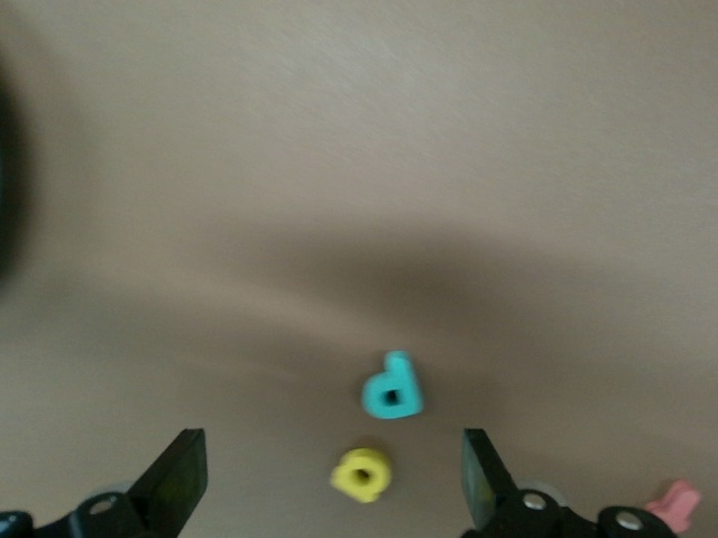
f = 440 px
Question: I want to know how far the spot at 94,300 is from the camera.
Answer: 221 millimeters

Question: Estimate how far from the lens the spot at 487,370 is.
Answer: 213 millimeters

Question: Does the spot at 333,237 sit beyond the 350 millimeters mark from the camera?
Answer: nope

Question: So how far is the spot at 449,350 from the spot at 333,237?
Answer: 79 millimeters

Question: What distance separates the spot at 116,337 from the camera?
Answer: 225 millimeters

Question: Find the distance between the spot at 540,419 and the camera.
Answer: 217 millimeters

